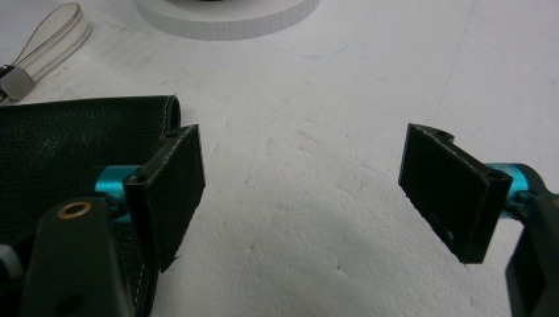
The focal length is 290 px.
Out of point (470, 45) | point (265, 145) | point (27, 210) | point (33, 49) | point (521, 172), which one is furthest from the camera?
point (470, 45)

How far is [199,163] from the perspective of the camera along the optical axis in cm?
10.5

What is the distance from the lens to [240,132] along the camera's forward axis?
0.534 feet

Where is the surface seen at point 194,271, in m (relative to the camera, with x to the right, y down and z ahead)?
(-0.035, 0.047, 0.119)

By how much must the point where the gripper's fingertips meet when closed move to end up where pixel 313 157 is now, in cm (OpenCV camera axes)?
(0.9, -0.7, 4.0)

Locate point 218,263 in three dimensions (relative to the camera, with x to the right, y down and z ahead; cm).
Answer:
(-2.6, 4.5, 12.1)

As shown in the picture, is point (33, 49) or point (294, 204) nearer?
point (294, 204)

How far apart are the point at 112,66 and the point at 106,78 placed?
1.3 centimetres

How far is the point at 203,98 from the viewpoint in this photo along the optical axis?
17.9 cm

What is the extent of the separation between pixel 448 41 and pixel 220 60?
0.559 feet

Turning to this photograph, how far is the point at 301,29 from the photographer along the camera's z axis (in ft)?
0.735

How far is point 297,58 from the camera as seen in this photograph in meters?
0.202

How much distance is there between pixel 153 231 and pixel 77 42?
207mm

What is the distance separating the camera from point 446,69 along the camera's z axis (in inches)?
7.67

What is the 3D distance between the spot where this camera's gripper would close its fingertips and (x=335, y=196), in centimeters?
3.5

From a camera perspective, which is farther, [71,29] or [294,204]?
[71,29]

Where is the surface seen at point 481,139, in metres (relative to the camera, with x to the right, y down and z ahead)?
(0.113, -0.010, 0.159)

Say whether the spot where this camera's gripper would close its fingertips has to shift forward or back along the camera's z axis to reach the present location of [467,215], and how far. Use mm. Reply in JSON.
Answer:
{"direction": "back", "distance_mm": 40}

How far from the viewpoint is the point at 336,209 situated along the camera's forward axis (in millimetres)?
135

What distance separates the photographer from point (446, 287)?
0.115 m

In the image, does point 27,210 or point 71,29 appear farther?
point 71,29

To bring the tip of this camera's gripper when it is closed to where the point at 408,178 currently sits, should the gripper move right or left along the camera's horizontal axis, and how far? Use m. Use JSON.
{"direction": "right", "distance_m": 0.036}

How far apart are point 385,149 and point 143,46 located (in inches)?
7.28

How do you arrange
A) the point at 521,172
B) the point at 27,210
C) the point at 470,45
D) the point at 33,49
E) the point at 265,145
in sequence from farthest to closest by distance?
1. the point at 470,45
2. the point at 33,49
3. the point at 265,145
4. the point at 27,210
5. the point at 521,172

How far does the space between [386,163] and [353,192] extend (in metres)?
0.026

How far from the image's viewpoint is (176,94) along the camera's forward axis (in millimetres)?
181

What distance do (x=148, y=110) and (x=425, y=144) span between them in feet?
0.415
